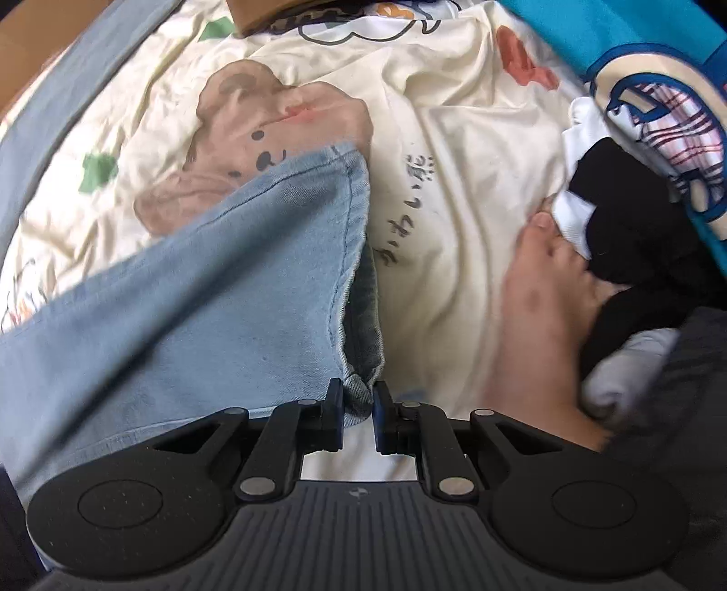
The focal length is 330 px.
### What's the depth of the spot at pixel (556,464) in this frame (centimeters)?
6.2

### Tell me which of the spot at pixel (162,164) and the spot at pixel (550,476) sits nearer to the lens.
spot at pixel (550,476)

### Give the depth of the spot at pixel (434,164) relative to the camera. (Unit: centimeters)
25.2

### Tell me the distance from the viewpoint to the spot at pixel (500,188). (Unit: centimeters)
26.7

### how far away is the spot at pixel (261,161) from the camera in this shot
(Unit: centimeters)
24.5

